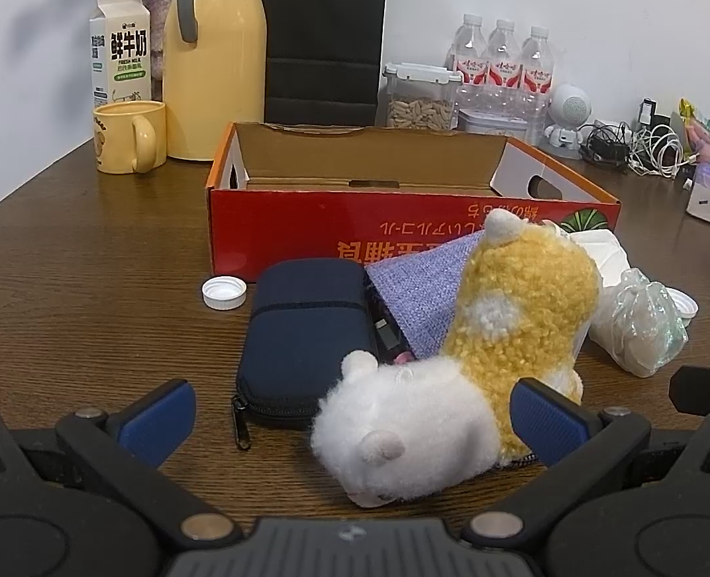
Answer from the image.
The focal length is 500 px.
**Question:** Estimate the distance from the camera to the navy zip case seen at 304,342. Report lengths in centimetres. Number only.
**Answer:** 25.7

**Question:** In this photo, does pixel 82,368 lie less than 10 cm from the point the shot was taken from? Answer yes or no.
**Answer:** no

**Question:** Work out how far the yellow jug seen at 215,70 is from the camera's viewpoint. Report lengths in centimetres. Number only.
**Answer:** 54.8

**Question:** depth of the open red cardboard box seen at 410,229
Report lengths in centimetres. Number only.
**Answer:** 34.4

**Question:** In this image, which is closer: the yellow-and-white plush toy seen at 516,322 or the wooden table seen at 59,282?
**Answer:** yellow-and-white plush toy

**Question:** How far does the purple cloth pouch seen at 424,289 lie from the point of view of this shot in centimetres? Number only.
**Answer:** 27.1

**Question:** I'd like the distance from the camera to pixel 25,55. Report lengths in centimetres. Number only.
**Answer:** 70.8

